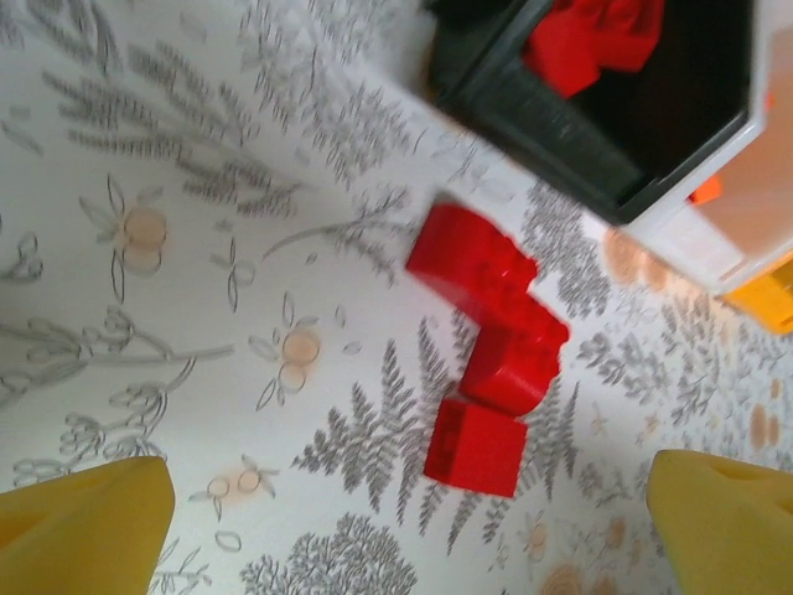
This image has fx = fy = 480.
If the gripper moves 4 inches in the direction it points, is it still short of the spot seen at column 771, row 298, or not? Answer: Yes
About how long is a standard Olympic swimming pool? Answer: A standard Olympic swimming pool is 50 metres long.
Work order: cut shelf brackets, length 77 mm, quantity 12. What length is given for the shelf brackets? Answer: 77 mm
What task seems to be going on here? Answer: Picking up red blocks and putting them in a container
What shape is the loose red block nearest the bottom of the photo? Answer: It is roughly a cube with flat sides.
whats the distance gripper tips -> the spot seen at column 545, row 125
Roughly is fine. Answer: Roughly 5 inches
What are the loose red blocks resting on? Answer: The loose red blocks are resting on a white surface printed with a plant pattern.
